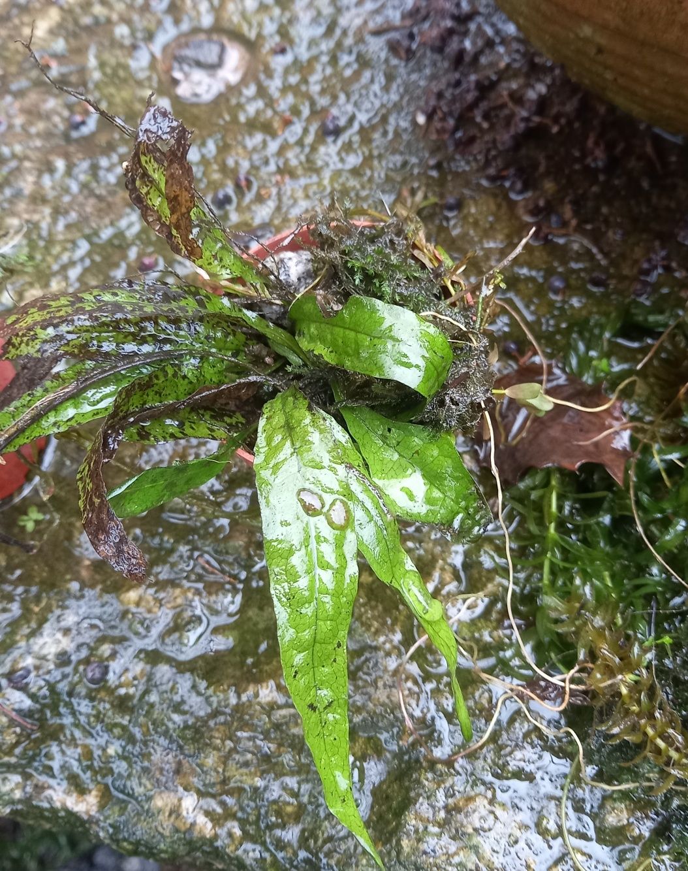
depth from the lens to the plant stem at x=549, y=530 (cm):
26.7
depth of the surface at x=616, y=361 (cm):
30.0
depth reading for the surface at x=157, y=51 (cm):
34.7
